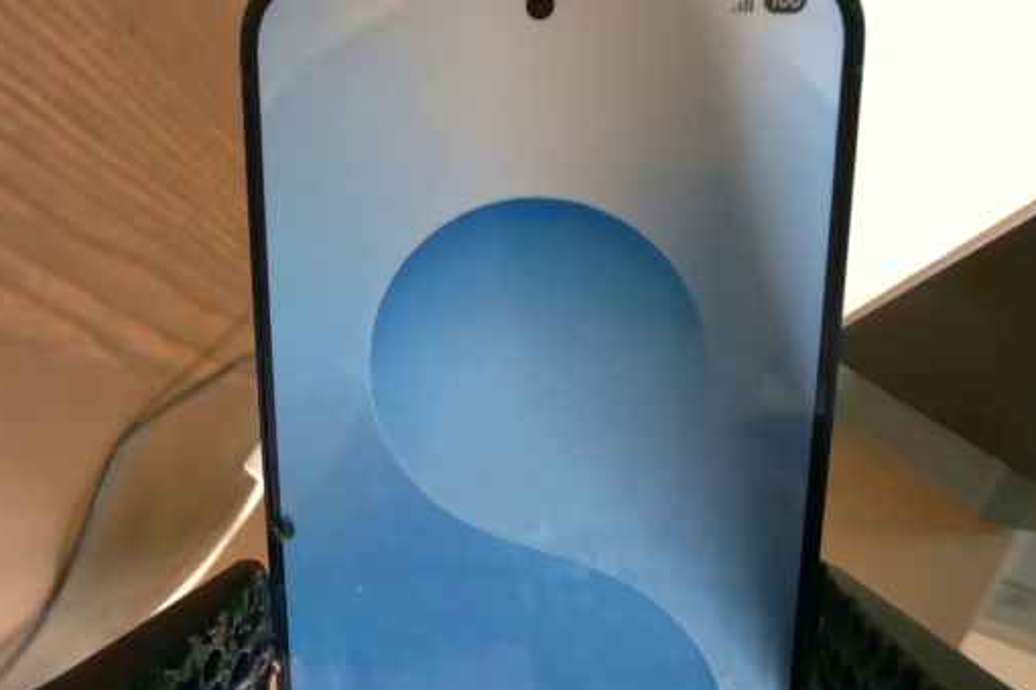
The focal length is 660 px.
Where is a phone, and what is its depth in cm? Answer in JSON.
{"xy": [551, 171], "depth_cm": 8.2}
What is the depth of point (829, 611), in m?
0.084
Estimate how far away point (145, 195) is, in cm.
29.9
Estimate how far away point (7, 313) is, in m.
0.273
